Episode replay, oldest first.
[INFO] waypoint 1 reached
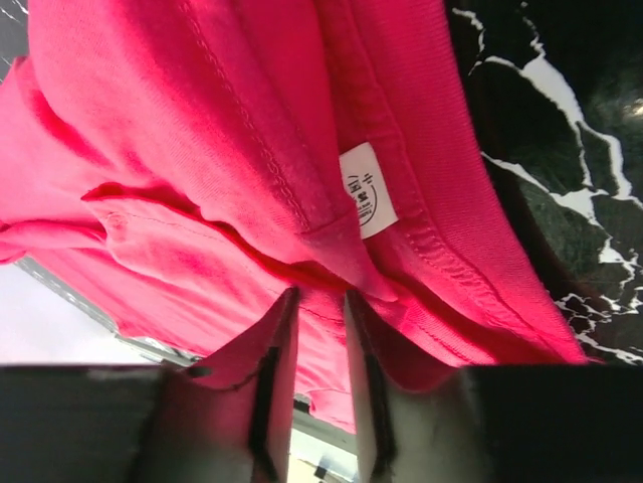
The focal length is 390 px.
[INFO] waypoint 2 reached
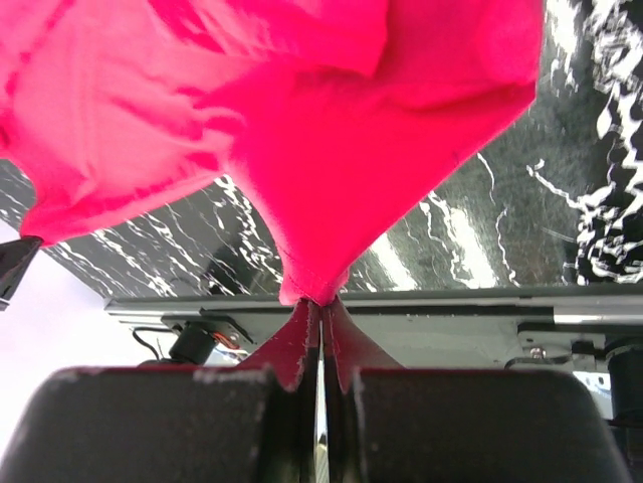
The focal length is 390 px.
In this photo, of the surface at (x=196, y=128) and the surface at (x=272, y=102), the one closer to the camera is the surface at (x=272, y=102).
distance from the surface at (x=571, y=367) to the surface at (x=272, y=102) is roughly 36.5 centimetres
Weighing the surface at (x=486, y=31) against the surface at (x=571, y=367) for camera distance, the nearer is the surface at (x=486, y=31).
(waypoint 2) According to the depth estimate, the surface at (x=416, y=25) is 21.1 centimetres from the camera.
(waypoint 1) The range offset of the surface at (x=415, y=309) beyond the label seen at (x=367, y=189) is 4.3 centimetres.
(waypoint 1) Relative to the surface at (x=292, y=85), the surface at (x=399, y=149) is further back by 2.2 centimetres.
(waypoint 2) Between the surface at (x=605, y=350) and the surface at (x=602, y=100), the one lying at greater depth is the surface at (x=605, y=350).
